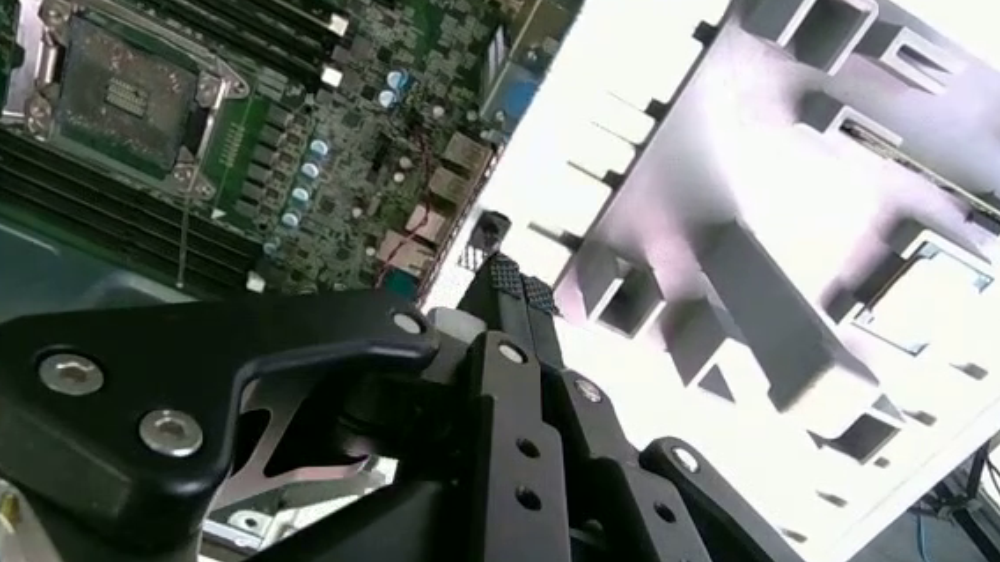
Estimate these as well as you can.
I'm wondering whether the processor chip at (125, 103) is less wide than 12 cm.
Yes.

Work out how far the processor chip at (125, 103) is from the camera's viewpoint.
About 33.0 cm.

